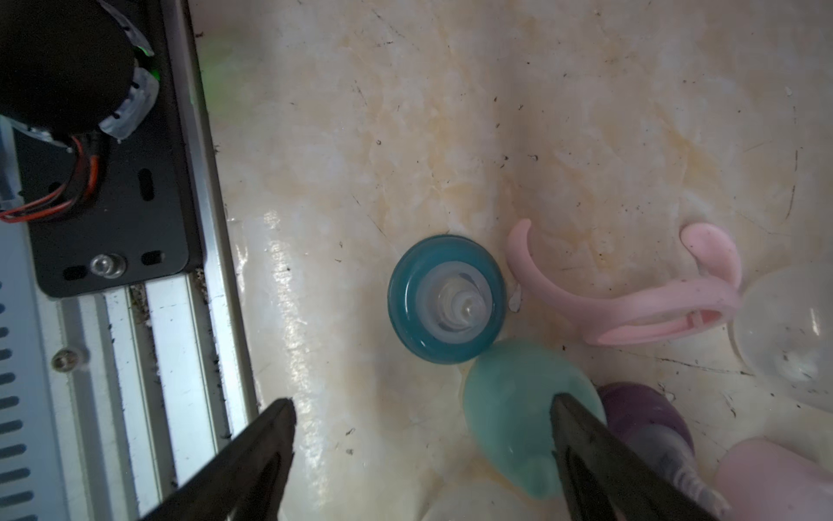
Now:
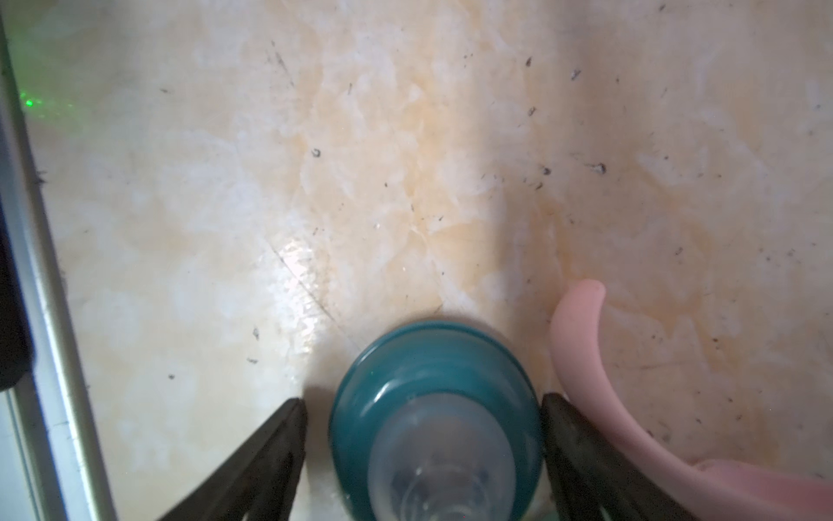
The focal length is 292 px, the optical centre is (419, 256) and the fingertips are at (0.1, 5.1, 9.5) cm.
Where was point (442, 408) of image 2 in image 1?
[452, 267]
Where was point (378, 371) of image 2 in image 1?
[414, 259]
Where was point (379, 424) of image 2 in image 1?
[422, 279]
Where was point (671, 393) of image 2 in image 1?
[578, 284]
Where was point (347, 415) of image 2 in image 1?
[397, 289]
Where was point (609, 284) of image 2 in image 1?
[539, 221]
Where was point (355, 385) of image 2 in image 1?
[400, 271]
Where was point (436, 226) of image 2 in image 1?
[445, 186]
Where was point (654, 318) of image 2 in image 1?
[567, 241]
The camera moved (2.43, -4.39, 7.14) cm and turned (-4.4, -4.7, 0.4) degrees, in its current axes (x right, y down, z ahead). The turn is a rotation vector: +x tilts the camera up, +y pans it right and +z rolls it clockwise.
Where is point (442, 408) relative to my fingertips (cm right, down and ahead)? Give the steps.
Match in image 1: (452, 267)
Lens distortion: small
With the camera's turn undone = (452, 267) rotated by (4.4, 4.7, -0.4) degrees = (477, 244)
Shift in y = 244 - 408 = -164 px
Pixels from centre = 244 - 256 = -12 px
Depth = (focal length * move down - pixels from centre * move ahead) / shift = (292 * (-4.39) - (-12) * 7.14) / (-164) = (-1281.88 - (-85.68)) / (-164) = -1196.2 / (-164) = 7.3 cm
Right of the camera ≈ 0.6 cm
Down from the camera ≈ 3.5 cm
Offset = (right, down, depth) - fingertips = (0.6, 3.5, 7.3) - (0.1, 5.1, 9.5) = (0.5, -1.6, -2.2) cm
Between the fingers? no
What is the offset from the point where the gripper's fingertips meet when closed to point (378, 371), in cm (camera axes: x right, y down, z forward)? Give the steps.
Match in image 1: (414, 259)
Lens distortion: small
With the camera's turn undone = (414, 259) rotated by (4.4, 4.7, -0.4) degrees = (438, 236)
Shift in y = 236 - 371 = -135 px
Pixels from centre = 236 - 256 = -20 px
Depth = (focal length * move down - pixels from centre * move ahead) / shift = (292 * (-4.39) - (-20) * 7.14) / (-135) = (-1281.88 - (-142.8)) / (-135) = -1139.08 / (-135) = 8.4 cm
Right of the camera ≈ -1.2 cm
Down from the camera ≈ 3.1 cm
Offset = (right, down, depth) - fingertips = (-1.2, 3.1, 8.4) - (0.1, 5.1, 9.5) = (-1.3, -2.0, -1.1) cm
Between the fingers? no
